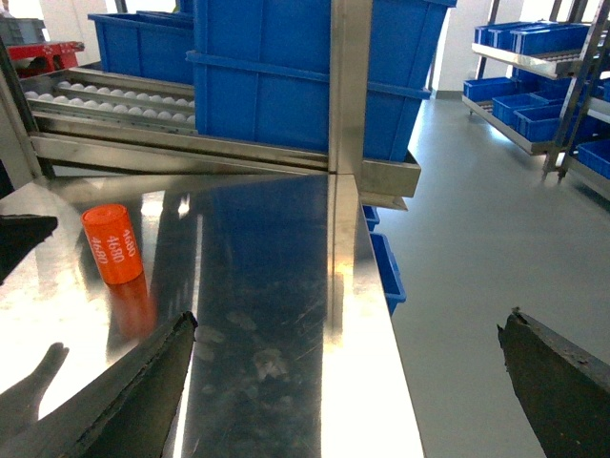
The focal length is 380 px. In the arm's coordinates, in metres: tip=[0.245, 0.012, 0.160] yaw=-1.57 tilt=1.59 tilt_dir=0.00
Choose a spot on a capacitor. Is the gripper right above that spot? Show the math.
Capacitor: at (113, 243)
Where the gripper would land: below the image
Offset right in the image ≈ -0.232 m
Offset up in the image ≈ 0.283 m
Image right, in the arm's axes = (cos(yaw), sin(yaw)) = (cos(-1.57), sin(-1.57)) = (0.001, -1.000)
Image up, in the arm's axes = (-sin(yaw), cos(yaw)) = (1.000, 0.001)
Move = offset right × image right + offset up × image up = -0.232 × (0.001, -1.000) + 0.283 × (1.000, 0.001) = (0.283, 0.232) m
Target = tip + move = (0.245, 0.012) + (0.283, 0.232) = (0.528, 0.244) m
Distance to move = √(0.283² + 0.232²) = 0.366 m
Lined up (within 0.02 m)? 0.366 ≥ 0.02, so no
